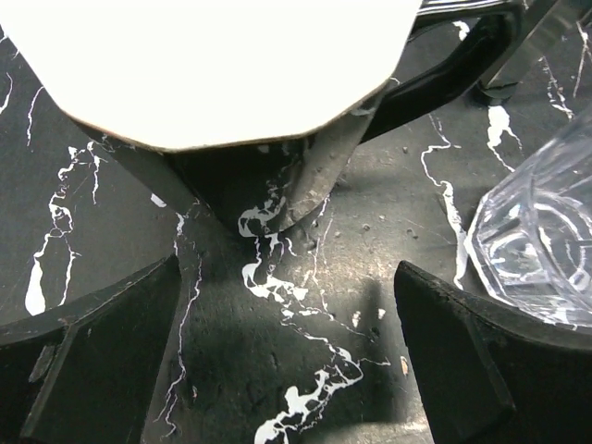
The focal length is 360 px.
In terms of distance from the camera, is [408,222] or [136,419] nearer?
[136,419]

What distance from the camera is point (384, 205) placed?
0.177 meters

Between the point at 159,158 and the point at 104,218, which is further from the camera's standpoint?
the point at 104,218

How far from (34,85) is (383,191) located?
0.626 ft

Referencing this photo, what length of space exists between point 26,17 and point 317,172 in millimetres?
66

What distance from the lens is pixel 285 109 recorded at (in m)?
0.062

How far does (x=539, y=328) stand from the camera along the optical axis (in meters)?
0.079

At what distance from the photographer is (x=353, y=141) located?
8.7 centimetres

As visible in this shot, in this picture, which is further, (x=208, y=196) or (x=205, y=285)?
(x=205, y=285)

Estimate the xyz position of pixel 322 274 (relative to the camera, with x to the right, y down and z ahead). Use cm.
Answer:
(1.5, 2.3, 16.8)

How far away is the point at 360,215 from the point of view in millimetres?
175

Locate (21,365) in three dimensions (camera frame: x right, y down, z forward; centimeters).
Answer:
(-4.7, 2.5, 6.3)

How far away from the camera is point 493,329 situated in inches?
3.07

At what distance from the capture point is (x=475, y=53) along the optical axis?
10.6 cm

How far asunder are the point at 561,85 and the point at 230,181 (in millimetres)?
210

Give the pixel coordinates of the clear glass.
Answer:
(546, 250)

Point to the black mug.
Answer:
(268, 185)

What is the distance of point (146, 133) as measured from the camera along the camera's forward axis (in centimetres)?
6.1

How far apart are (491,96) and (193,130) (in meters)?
0.185
